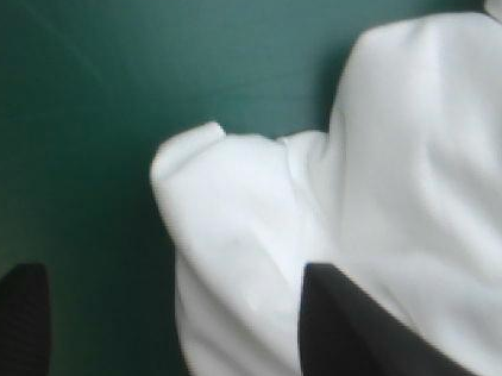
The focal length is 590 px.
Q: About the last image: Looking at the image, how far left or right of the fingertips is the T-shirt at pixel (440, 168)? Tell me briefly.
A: 0.071 m right, approximately.
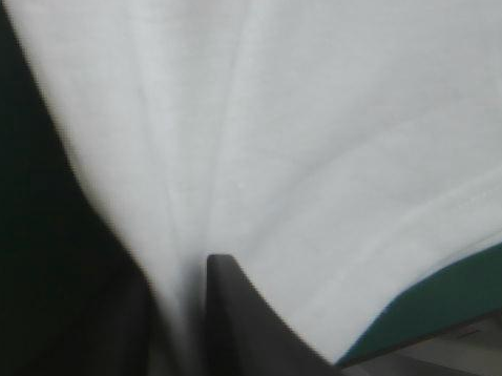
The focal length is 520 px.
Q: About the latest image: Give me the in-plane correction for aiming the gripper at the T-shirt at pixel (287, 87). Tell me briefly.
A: Needs 0.032 m right and 0.036 m up to point at the T-shirt at pixel (287, 87).
